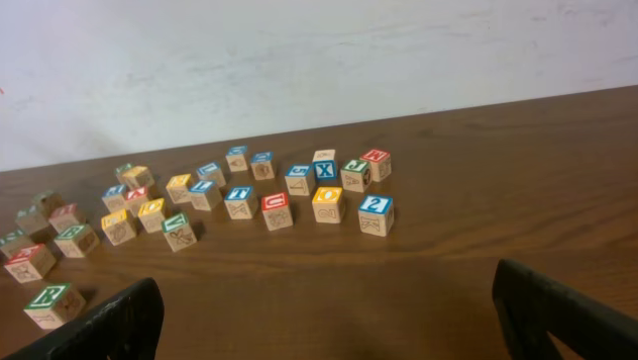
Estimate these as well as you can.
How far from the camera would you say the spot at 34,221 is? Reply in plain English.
The z-distance from the camera to the spot at 34,221 is 0.475 meters.

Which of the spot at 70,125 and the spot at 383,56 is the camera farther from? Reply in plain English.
Of the two, the spot at 70,125 and the spot at 383,56, the farther is the spot at 70,125.

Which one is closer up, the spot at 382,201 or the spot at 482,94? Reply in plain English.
Depth-wise, of the spot at 382,201 and the spot at 482,94, the nearer is the spot at 382,201.

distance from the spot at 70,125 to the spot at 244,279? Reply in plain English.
The estimated distance from the spot at 244,279 to the spot at 70,125 is 0.586 meters.

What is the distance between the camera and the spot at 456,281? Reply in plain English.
The camera is separated from the spot at 456,281 by 0.286 meters.

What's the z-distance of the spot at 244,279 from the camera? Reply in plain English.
From the lens, the spot at 244,279 is about 0.331 meters away.

